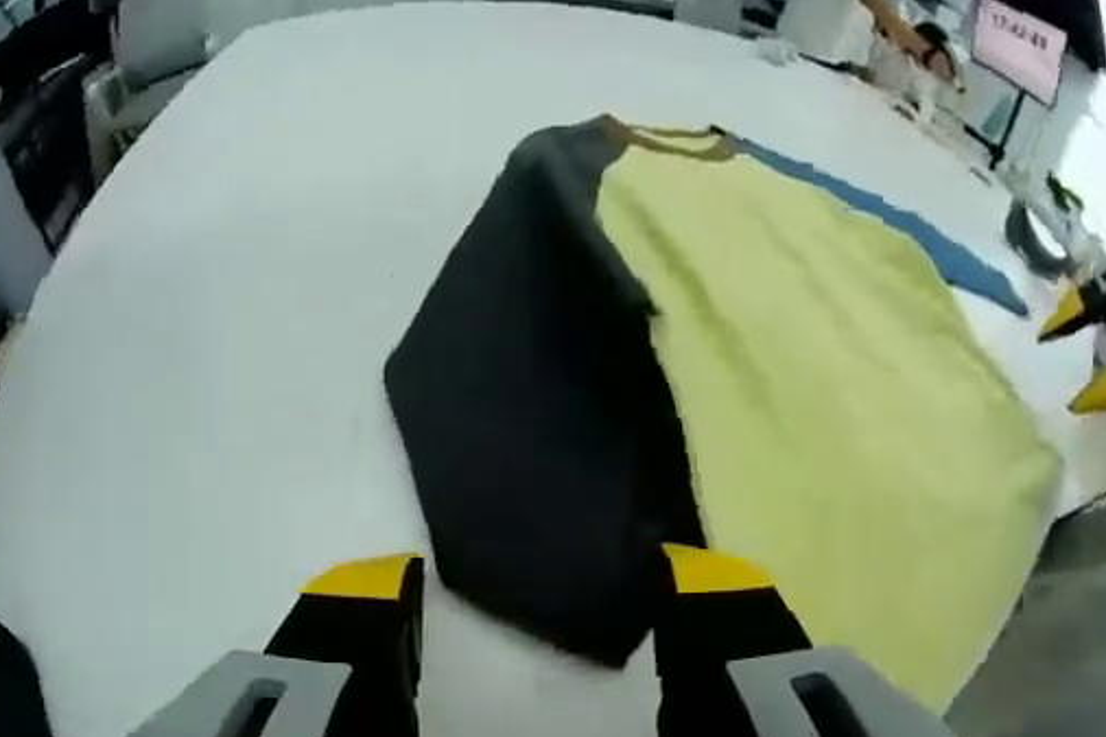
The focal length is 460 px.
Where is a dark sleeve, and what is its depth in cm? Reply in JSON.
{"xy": [530, 401], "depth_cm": 16.9}
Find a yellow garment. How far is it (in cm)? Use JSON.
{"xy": [871, 462], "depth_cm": 17.3}
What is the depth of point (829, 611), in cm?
12.9
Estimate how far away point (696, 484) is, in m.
0.156
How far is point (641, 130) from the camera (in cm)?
35.2
